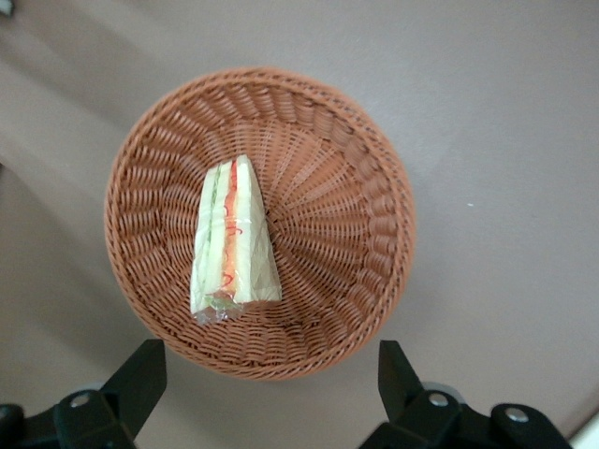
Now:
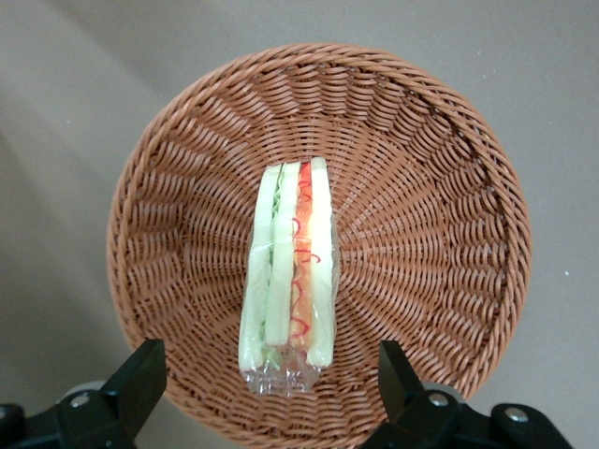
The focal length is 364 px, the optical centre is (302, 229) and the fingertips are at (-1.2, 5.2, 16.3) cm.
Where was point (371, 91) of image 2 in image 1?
[268, 96]
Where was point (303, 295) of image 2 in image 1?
[229, 258]
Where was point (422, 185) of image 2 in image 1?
[331, 158]
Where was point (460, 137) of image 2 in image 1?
[338, 119]
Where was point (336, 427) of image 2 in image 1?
[299, 354]
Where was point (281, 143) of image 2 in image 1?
[217, 149]
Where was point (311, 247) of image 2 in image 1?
[236, 224]
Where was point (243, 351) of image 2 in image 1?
[192, 301]
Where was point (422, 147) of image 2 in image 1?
[322, 130]
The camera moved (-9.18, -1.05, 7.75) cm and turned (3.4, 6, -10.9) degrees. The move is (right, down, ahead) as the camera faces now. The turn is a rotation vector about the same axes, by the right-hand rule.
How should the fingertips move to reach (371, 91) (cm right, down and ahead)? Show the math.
Same point in image 1: (268, 96)
Lens distortion: small
Without the rotation = (268, 96) rotated by (-3.4, -6, 10.9) degrees = (254, 111)
Parallax in x = 254 − 371 = -117 px
Pixels from centre = 254 − 302 = -48 px
Depth = (focal length × move right − pixels from centre × move ahead) ÷ parallax = (364 × (-9.18) − (-48) × 7.75) ÷ (-117) = (-3341.52 − (-372)) ÷ (-117) = -2969.52 ÷ (-117) = 25.4 cm
Right of the camera = (x − centre x) × depth ÷ focal length = (371 − 302) × 25.4 ÷ 364 = 4.8 cm
Down from the camera = (y − centre y) × depth ÷ focal length = (91 − 229) × 25.4 ÷ 364 = -9.6 cm
From the fingertips = (right, down, depth) − fingertips = (4.8, -9.6, 25.4) − (-1.2, 5.2, 16.3) = (6.0, -14.8, 9.1) cm
Is that point where the fingertips would close? no
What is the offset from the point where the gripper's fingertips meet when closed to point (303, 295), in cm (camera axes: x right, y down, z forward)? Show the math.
Same point in image 1: (229, 258)
Lens distortion: small
Without the rotation = (229, 258) rotated by (-3.4, -6, 10.9) degrees = (182, 262)
Parallax in x = 182 − 303 = -121 px
Pixels from centre = 182 − 302 = -120 px
Depth = (focal length × move right − pixels from centre × move ahead) ÷ parallax = (364 × (-9.18) − (-120) × 7.75) ÷ (-121) = (-3341.52 − (-930)) ÷ (-121) = -2411.52 ÷ (-121) = 19.9 cm
Right of the camera = (x − centre x) × depth ÷ focal length = (303 − 302) × 19.9 ÷ 364 = 0.1 cm
Down from the camera = (y − centre y) × depth ÷ focal length = (295 − 229) × 19.9 ÷ 364 = 3.6 cm
From the fingertips = (right, down, depth) − fingertips = (0.1, 3.6, 19.9) − (-1.2, 5.2, 16.3) = (1.3, -1.6, 3.6) cm
Is that point where the fingertips would close? no
